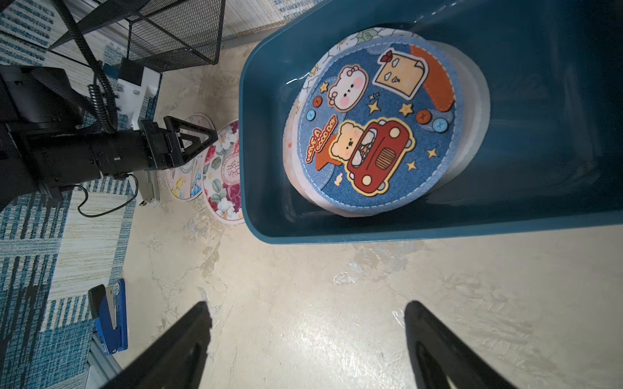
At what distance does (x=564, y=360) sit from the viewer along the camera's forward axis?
181mm

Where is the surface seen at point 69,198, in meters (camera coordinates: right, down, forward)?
(-0.576, 0.011, 0.527)

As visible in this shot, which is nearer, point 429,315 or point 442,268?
point 429,315

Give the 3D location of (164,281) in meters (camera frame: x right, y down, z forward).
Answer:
(-0.307, 0.178, 0.470)

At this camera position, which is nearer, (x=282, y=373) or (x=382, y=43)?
(x=382, y=43)

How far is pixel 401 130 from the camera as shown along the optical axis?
224 millimetres

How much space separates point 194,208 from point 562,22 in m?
0.553

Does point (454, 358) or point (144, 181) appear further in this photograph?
point (144, 181)

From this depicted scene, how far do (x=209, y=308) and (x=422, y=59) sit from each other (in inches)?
18.45

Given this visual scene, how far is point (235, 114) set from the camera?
41.6 cm

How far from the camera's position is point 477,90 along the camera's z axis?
219mm

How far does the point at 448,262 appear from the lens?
8.95 inches

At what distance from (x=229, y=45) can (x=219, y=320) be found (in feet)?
1.640

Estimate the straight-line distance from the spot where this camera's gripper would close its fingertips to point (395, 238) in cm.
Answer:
11.7

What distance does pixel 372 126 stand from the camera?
23.9 cm

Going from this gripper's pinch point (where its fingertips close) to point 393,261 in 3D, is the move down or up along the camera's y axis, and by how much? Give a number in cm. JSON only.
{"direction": "down", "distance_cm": 2.3}

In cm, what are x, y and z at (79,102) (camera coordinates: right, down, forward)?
(-27.1, -10.0, 25.9)

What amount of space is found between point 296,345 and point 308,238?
17.1cm

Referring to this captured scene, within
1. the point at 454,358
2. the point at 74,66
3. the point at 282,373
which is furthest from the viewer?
the point at 74,66

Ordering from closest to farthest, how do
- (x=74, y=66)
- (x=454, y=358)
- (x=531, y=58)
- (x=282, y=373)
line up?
(x=454, y=358)
(x=531, y=58)
(x=282, y=373)
(x=74, y=66)

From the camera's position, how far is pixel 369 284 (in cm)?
26.3

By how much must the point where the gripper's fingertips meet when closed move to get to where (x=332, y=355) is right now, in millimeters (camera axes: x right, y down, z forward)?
(31, 141, 181)

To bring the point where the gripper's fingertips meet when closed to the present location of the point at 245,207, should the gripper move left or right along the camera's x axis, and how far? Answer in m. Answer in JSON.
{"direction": "left", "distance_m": 0.079}

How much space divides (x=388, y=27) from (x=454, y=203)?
215 millimetres

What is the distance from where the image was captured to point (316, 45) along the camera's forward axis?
0.298m

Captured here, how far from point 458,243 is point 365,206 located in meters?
0.101

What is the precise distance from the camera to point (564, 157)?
19.0 centimetres
